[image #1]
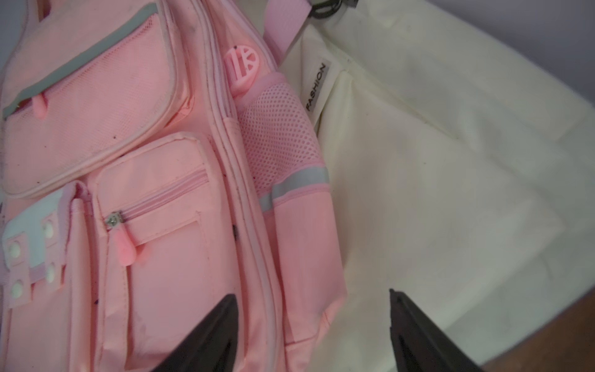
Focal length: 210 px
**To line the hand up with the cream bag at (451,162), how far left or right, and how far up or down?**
Right 103 mm and up 37 mm.

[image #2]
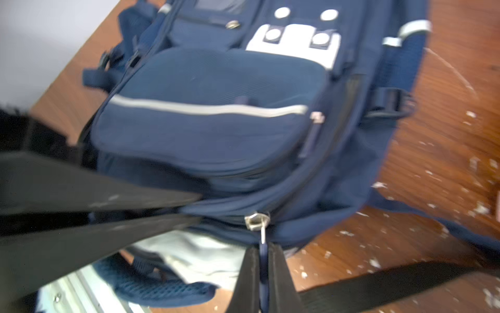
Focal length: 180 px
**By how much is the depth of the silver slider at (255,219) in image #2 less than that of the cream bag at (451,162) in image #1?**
32 mm.

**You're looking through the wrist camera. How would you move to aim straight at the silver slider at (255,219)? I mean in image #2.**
Right 2 mm and up 4 mm.

